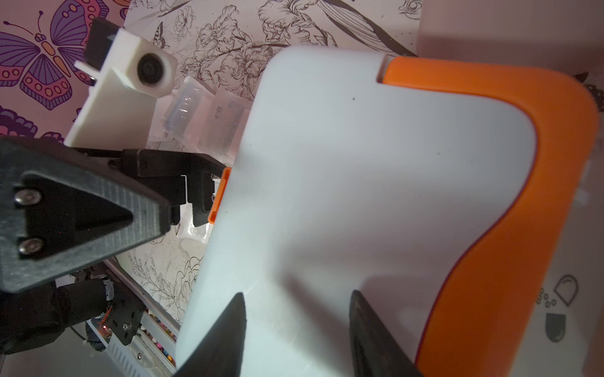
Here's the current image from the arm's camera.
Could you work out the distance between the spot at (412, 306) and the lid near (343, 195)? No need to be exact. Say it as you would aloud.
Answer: Fifty-two millimetres
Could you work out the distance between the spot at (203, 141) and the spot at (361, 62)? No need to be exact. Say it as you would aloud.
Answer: Three hundred three millimetres
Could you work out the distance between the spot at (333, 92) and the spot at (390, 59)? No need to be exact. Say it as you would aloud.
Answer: Thirty-two millimetres
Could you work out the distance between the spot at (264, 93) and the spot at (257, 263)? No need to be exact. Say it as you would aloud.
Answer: Ninety-five millimetres
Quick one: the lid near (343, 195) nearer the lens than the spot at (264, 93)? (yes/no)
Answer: Yes
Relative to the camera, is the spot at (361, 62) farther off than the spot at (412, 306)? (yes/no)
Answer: Yes
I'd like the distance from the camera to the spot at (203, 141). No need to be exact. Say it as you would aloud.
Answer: Three hundred fifty millimetres
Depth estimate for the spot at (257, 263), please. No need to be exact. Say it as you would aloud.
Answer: One hundred twenty millimetres
